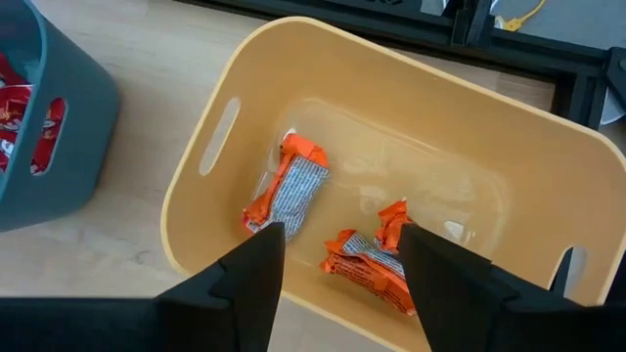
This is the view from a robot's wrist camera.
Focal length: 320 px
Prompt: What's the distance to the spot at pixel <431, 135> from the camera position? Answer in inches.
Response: It's about 8.4 inches away.

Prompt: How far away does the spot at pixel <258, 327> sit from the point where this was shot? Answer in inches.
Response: Roughly 2.9 inches from the viewpoint.

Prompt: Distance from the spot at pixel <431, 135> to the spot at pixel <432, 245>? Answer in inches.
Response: Roughly 5.7 inches.

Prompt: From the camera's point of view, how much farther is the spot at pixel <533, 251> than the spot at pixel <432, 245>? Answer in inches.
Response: Close to 4.0 inches.

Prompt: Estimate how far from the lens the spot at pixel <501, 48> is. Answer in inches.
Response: Roughly 8.4 inches from the viewpoint.

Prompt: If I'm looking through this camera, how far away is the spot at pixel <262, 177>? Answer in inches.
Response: About 9.1 inches from the camera.

